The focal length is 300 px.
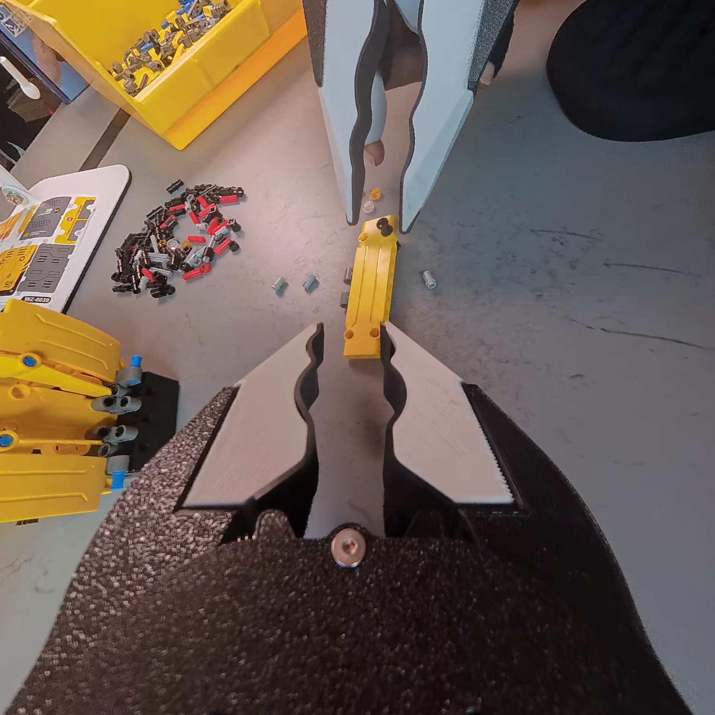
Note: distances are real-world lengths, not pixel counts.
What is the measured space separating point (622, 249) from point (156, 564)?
0.720 feet

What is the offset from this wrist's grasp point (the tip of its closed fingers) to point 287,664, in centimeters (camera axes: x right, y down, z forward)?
(-0.9, 5.5, -11.3)

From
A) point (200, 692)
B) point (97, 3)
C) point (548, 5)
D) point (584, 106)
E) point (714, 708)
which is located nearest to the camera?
point (200, 692)

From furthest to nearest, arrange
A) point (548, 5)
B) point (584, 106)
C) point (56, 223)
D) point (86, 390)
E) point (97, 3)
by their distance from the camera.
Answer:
point (97, 3) > point (56, 223) > point (548, 5) > point (584, 106) > point (86, 390)

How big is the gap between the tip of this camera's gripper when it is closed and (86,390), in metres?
0.142

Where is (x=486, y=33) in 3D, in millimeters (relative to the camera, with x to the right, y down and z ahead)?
(52, -130, 121)

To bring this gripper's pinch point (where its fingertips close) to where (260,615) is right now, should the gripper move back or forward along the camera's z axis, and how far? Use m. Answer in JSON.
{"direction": "back", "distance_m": 0.108}

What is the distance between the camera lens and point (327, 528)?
0.146 metres

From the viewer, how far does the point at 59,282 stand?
0.268 metres

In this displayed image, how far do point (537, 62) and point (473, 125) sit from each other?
6.8 cm

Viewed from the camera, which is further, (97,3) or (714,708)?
(97,3)

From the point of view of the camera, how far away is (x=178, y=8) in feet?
1.347

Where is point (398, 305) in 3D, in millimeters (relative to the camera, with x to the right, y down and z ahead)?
(24, -31, 178)

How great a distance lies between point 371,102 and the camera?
173 mm

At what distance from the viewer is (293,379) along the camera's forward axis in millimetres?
97

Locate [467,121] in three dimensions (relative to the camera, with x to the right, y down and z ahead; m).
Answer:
(0.078, -0.167, 0.213)

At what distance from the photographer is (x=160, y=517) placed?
0.060 m

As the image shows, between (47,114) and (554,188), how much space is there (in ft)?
8.874

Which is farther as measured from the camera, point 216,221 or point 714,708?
point 216,221

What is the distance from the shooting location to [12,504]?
11.2 centimetres

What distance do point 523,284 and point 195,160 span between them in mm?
313

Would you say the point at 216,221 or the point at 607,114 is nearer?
the point at 607,114

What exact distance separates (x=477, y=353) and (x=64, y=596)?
264mm

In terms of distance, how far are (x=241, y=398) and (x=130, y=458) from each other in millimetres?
116

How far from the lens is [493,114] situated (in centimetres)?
20.8

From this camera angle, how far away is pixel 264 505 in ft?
0.209

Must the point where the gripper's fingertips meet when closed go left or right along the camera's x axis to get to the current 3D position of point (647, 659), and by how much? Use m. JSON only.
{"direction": "right", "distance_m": 0.042}
